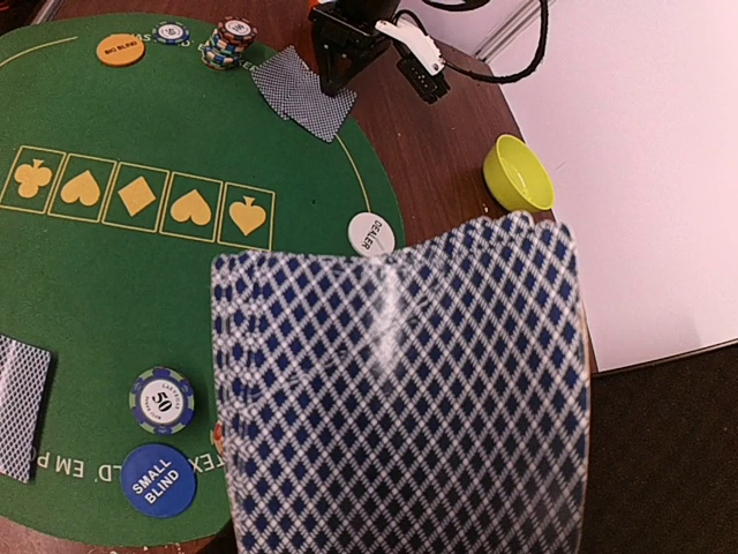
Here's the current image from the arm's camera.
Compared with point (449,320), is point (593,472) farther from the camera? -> yep
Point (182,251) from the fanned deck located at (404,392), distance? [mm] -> 246 millimetres
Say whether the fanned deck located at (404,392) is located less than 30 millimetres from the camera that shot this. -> nope
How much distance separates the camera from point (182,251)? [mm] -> 260 millimetres
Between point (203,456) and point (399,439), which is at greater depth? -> point (203,456)
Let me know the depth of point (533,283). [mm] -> 61 millimetres
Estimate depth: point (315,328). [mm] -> 67 millimetres
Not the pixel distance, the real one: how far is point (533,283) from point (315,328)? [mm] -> 38 millimetres
